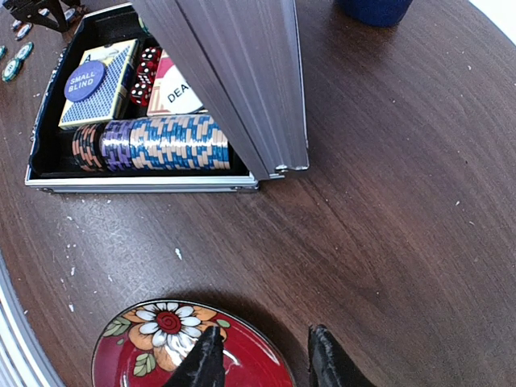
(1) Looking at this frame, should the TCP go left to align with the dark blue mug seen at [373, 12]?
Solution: Nope.
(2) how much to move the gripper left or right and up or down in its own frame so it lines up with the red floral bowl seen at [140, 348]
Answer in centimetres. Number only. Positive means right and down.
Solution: [-9.2, 8.7]
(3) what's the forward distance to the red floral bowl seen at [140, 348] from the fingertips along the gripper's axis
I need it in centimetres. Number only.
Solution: 4.3
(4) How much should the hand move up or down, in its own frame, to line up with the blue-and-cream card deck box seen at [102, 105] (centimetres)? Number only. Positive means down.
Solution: -7.5
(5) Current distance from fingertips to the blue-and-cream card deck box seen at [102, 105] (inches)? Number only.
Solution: 8.5
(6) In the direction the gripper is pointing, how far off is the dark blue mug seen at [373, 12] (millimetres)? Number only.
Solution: 212
